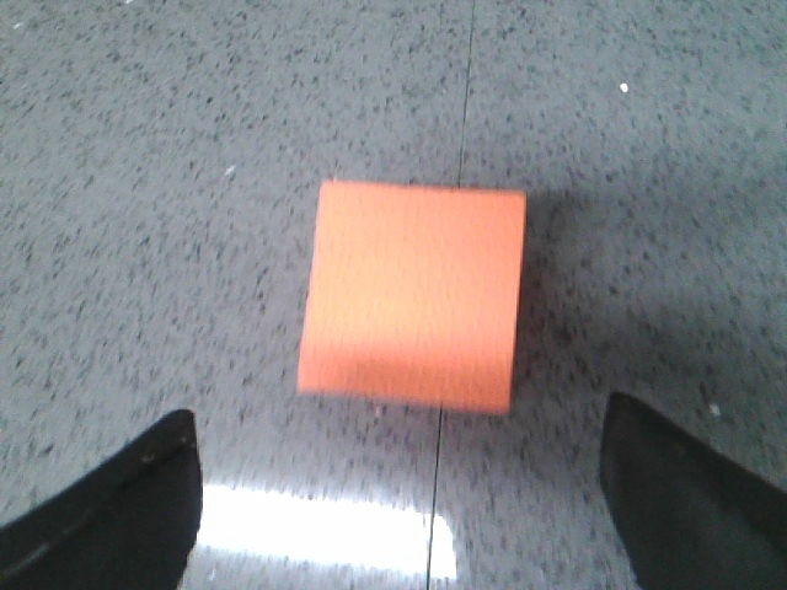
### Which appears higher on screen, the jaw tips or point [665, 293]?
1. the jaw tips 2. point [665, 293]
2. point [665, 293]

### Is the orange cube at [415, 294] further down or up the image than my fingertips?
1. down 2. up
2. up

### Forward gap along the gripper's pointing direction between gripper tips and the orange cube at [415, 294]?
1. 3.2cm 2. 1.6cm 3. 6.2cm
3. 6.2cm

